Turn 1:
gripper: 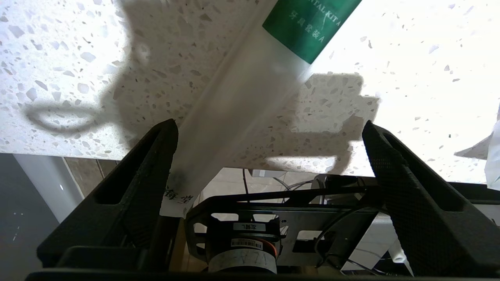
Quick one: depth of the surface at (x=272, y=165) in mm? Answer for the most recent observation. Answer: About 158 mm from the camera.
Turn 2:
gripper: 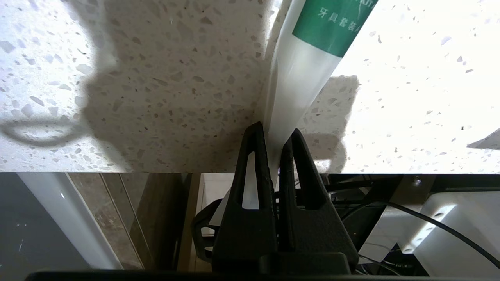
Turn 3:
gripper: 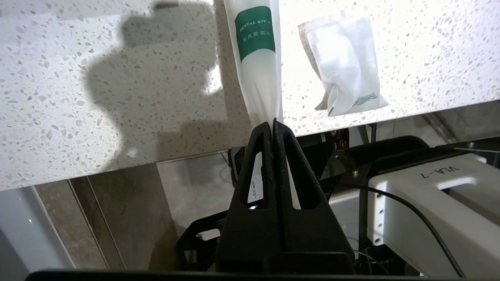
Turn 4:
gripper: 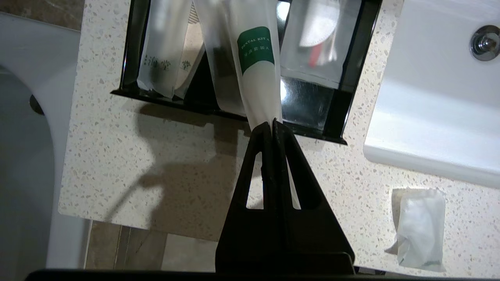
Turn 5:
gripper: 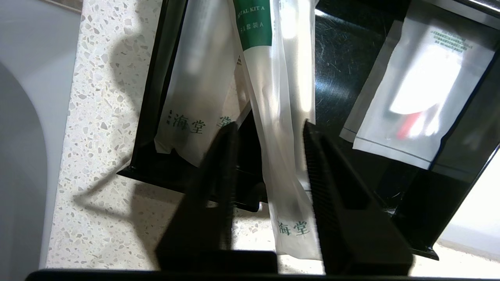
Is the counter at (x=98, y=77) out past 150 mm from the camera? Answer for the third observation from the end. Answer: yes
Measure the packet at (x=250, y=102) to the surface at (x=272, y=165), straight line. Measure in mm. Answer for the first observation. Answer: Around 53 mm.
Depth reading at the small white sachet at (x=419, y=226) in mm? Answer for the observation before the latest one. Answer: About 274 mm.
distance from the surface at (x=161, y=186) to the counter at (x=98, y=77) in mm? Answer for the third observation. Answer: Around 1062 mm.
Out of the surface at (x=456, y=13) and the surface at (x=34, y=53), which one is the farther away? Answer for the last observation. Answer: The surface at (x=34, y=53) lies farther out.
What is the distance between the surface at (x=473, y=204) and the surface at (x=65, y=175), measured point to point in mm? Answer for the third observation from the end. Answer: Somewhere around 515 mm.
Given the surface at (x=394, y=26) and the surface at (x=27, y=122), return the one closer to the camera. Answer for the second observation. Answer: It looks like the surface at (x=394, y=26) is nearer.
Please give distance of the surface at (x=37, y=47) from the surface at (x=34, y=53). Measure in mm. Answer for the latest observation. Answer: My estimate is 11 mm.
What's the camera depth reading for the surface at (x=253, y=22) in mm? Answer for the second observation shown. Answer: 99 mm.
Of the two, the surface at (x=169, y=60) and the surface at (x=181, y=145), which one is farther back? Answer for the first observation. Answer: The surface at (x=181, y=145) lies farther out.
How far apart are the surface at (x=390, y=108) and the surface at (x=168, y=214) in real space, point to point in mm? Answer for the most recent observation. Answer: Approximately 184 mm.
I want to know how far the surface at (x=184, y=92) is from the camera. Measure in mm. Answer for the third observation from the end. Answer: That's 219 mm.
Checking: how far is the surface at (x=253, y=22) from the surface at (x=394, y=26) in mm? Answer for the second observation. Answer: approx 57 mm
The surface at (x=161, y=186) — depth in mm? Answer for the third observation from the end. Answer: Somewhere near 1192 mm.
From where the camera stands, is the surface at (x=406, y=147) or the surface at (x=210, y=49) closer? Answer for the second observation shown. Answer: That's the surface at (x=210, y=49).
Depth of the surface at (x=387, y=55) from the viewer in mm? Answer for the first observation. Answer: Approximately 114 mm.
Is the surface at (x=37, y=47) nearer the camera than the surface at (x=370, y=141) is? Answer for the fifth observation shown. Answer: no
